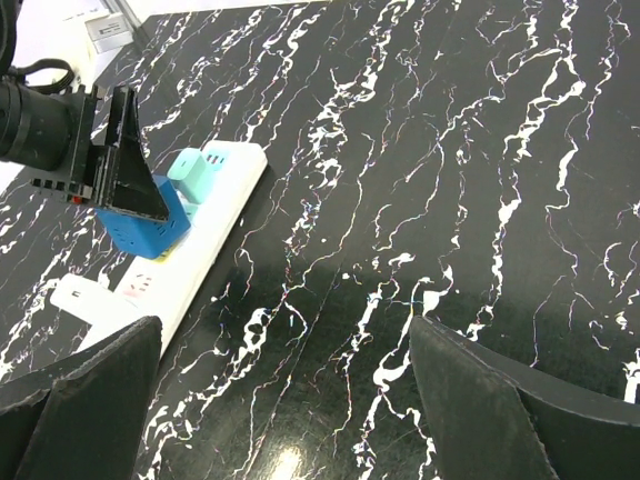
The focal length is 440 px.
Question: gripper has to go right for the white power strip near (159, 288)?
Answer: no

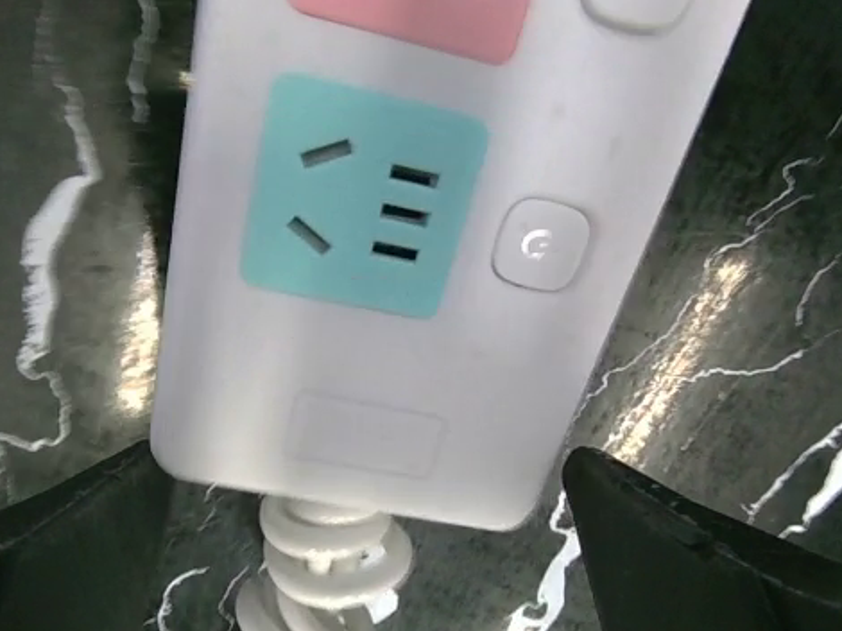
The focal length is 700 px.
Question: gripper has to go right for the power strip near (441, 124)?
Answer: yes

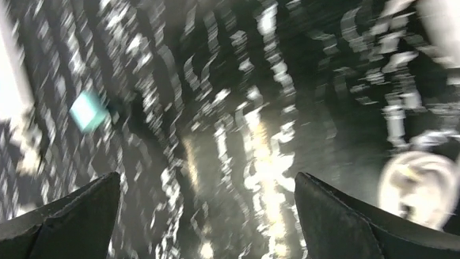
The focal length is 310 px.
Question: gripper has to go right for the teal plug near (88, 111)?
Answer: no

